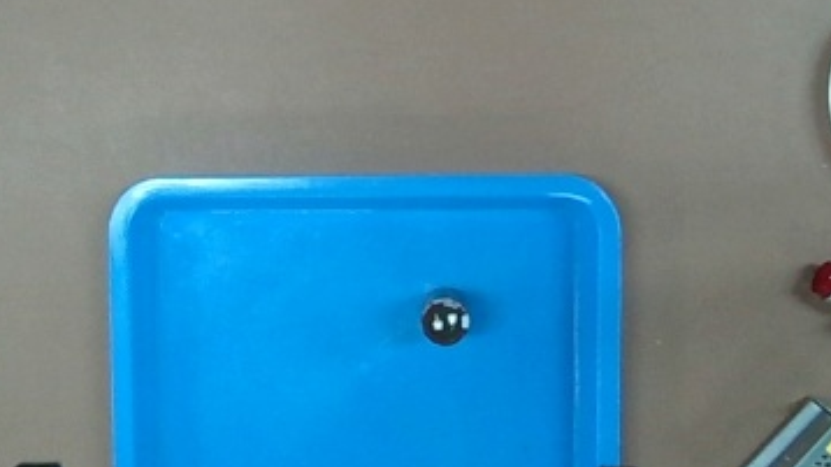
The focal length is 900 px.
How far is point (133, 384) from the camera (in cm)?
59.7
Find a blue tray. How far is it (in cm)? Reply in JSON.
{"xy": [298, 433], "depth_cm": 61.8}
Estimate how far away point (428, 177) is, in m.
0.580
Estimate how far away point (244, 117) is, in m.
0.615
